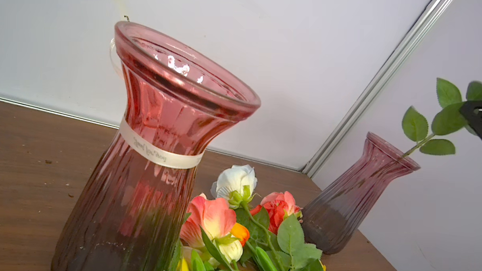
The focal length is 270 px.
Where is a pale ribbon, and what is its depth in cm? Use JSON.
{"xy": [160, 156], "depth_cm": 17.0}
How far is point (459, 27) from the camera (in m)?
0.643
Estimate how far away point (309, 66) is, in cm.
64.3
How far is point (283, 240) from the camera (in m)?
0.398
